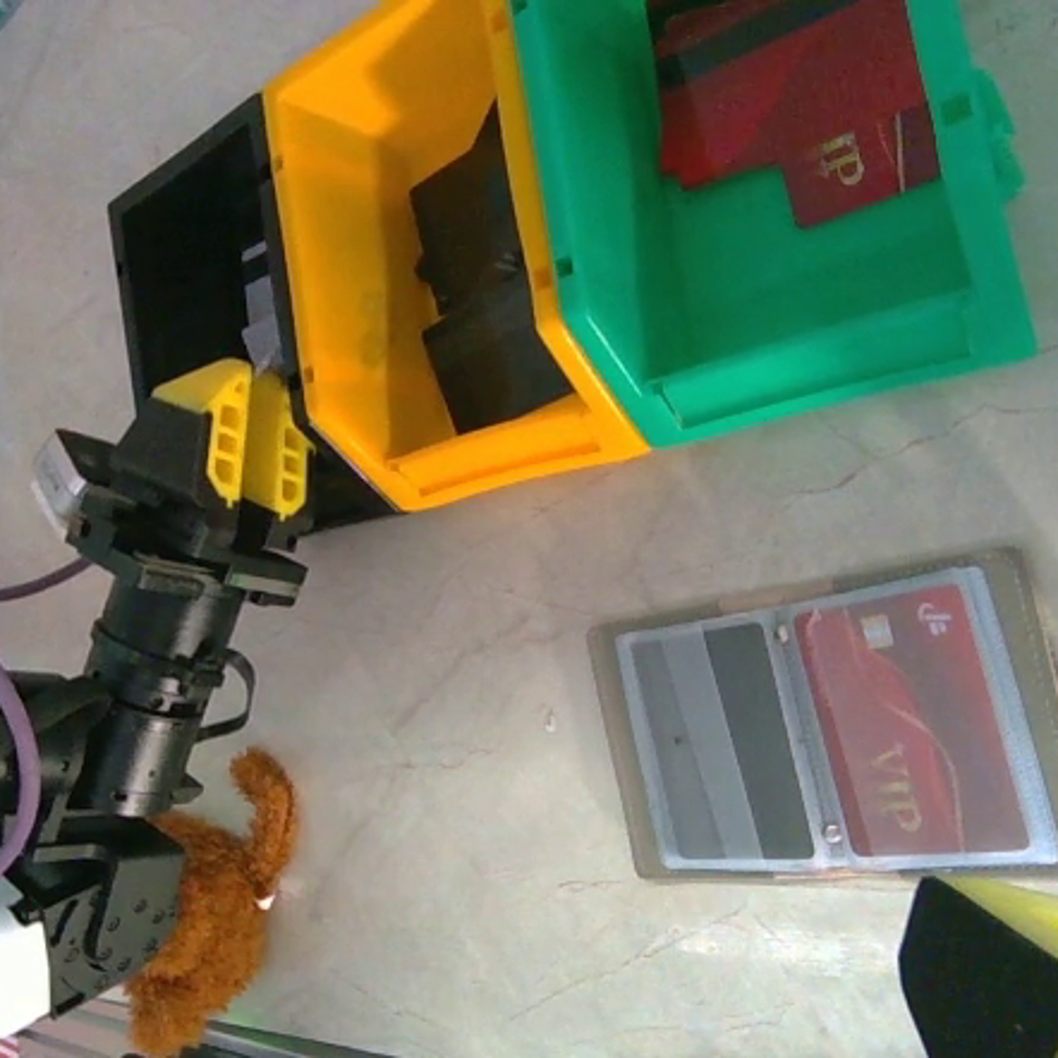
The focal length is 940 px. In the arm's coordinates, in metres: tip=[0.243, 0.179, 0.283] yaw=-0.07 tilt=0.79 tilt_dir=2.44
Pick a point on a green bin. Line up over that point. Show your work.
Green bin: pixel (750, 360)
Going straight down, the gripper lands at: (970, 664)
Error right in the picture: about -0.055 m
Error up in the picture: about 0.097 m
Picture right, in the arm's axes = (cos(yaw), sin(yaw)) = (cos(-0.07), sin(-0.07)) = (0.998, -0.070)
Picture up, in the arm's axes = (-sin(yaw), cos(yaw)) = (0.070, 0.998)
Move = error right * picture right + error up * picture up = -0.055 * (0.998, -0.070) + 0.097 * (0.070, 0.998) = (-0.048, 0.101) m
Goal = tip + move = (0.243, 0.179) + (-0.048, 0.101) = (0.195, 0.280) m
Length of the move = sqrt((-0.048)^2 + 0.101^2) = 0.112 m
Lined up before the move (within 0.02 m)? 0.112 >= 0.02, so no
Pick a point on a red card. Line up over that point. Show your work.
Red card: pixel (917, 731)
Going straight down, the gripper lands at: (970, 664)
Error right in the picture: about -0.015 m
Error up in the picture: about -0.023 m
Picture right, in the arm's axes = (cos(yaw), sin(yaw)) = (cos(-0.07), sin(-0.07)) = (0.998, -0.070)
Picture up, in the arm's axes = (-sin(yaw), cos(yaw)) = (0.070, 0.998)
Move = error right * picture right + error up * picture up = -0.015 * (0.998, -0.070) + (-0.023) * (0.070, 0.998) = (-0.017, -0.022) m
Goal = tip + move = (0.243, 0.179) + (-0.017, -0.022) = (0.226, 0.157) m
Length of the move = sqrt((-0.017)^2 + (-0.022)^2) = 0.028 m
Lined up before the move (within 0.02 m)? 0.028 >= 0.02, so no
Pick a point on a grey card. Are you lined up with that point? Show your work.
Grey card: pixel (721, 748)
Going straight down, the gripper lands at: (970, 664)
Error right in the picture: about -0.082 m
Error up in the picture: about -0.036 m
Picture right, in the arm's axes = (cos(yaw), sin(yaw)) = (cos(-0.07), sin(-0.07)) = (0.998, -0.070)
Picture up, in the arm's axes = (-sin(yaw), cos(yaw)) = (0.070, 0.998)
Move = error right * picture right + error up * picture up = -0.082 * (0.998, -0.070) + (-0.036) * (0.070, 0.998) = (-0.084, -0.030) m
Goal = tip + move = (0.243, 0.179) + (-0.084, -0.030) = (0.159, 0.149) m
Length of the move = sqrt((-0.084)^2 + (-0.030)^2) = 0.089 m
Lined up (within 0.02 m)? 0.089 >= 0.02, so no
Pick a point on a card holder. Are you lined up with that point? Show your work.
Card holder: pixel (788, 719)
Going straight down, the gripper lands at: (970, 664)
Error right in the picture: about -0.058 m
Error up in the picture: about -0.023 m
Picture right, in the arm's axes = (cos(yaw), sin(yaw)) = (cos(-0.07), sin(-0.07)) = (0.998, -0.070)
Picture up, in the arm's axes = (-sin(yaw), cos(yaw)) = (0.070, 0.998)
Move = error right * picture right + error up * picture up = -0.058 * (0.998, -0.070) + (-0.023) * (0.070, 0.998) = (-0.059, -0.019) m
Goal = tip + move = (0.243, 0.179) + (-0.059, -0.019) = (0.184, 0.160) m
Length of the move = sqrt((-0.059)^2 + (-0.019)^2) = 0.062 m
Lined up (within 0.02 m)? 0.062 >= 0.02, so no
